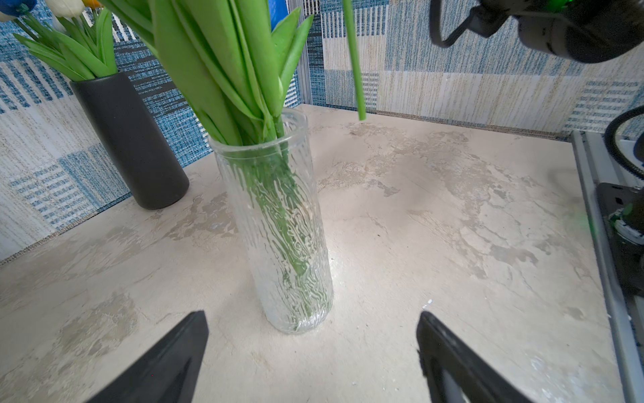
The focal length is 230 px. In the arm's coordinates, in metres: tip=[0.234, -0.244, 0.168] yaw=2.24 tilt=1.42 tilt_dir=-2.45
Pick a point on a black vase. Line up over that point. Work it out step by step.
Black vase: pixel (126, 128)
Spot straight below the gripper: below the image
Offset right in the image ≈ -0.286 m
Offset up in the image ≈ 0.300 m
Image right, in the arm's axes = (cos(yaw), sin(yaw)) = (cos(2.24), sin(2.24)) = (-0.620, 0.784)
Image up, in the arm's axes = (-sin(yaw), cos(yaw)) = (-0.784, -0.620)
Move = offset right × image right + offset up × image up = -0.286 × (-0.620, 0.784) + 0.300 × (-0.784, -0.620) = (-0.058, -0.410) m
New position = tip + move = (0.234, -0.244) + (-0.058, -0.410) = (0.176, -0.654) m
Length of the move = √((-0.058)² + (-0.410)²) = 0.414 m
Lined up before the move (within 0.02 m)? 0.414 ≥ 0.02, so no
